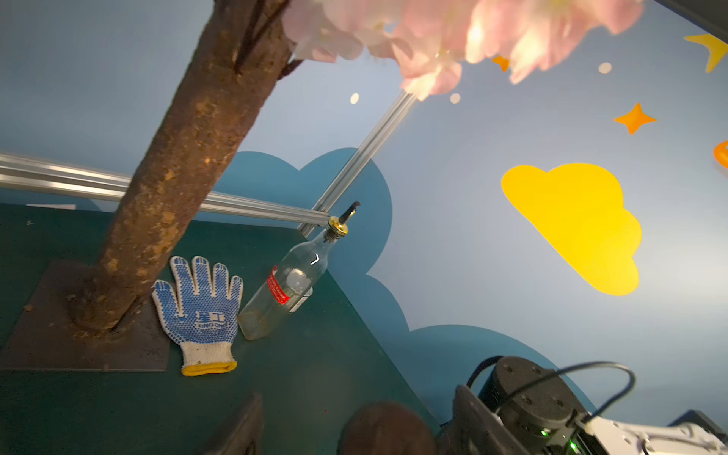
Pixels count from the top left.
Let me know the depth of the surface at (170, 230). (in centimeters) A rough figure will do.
24 cm
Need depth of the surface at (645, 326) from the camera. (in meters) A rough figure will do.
0.51 m
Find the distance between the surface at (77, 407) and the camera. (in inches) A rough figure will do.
10 in
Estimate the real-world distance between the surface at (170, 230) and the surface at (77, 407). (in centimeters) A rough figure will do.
20 cm
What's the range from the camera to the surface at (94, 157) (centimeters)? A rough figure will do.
37 cm
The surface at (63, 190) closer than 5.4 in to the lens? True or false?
False
